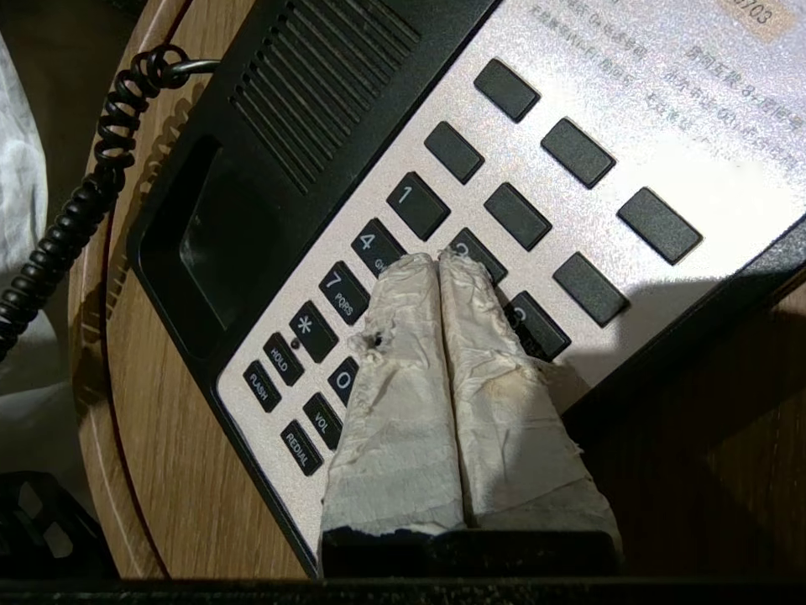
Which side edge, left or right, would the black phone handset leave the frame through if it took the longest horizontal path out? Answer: right
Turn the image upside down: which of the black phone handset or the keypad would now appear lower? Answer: the black phone handset
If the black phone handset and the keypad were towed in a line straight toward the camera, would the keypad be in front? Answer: yes
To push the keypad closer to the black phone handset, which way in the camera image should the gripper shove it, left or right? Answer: left
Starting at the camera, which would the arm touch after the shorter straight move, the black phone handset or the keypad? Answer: the keypad
